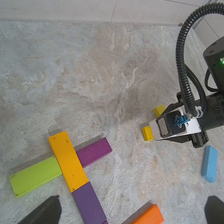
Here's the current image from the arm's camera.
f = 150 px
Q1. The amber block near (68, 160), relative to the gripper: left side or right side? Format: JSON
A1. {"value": "left"}

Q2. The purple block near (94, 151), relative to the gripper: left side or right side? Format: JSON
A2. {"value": "left"}

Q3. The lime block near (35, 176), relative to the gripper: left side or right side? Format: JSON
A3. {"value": "left"}

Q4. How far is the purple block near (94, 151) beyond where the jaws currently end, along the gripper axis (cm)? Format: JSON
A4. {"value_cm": 14.7}

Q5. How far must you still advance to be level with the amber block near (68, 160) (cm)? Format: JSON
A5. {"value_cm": 12.2}

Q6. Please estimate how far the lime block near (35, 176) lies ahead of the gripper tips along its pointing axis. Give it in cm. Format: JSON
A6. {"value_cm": 9.4}

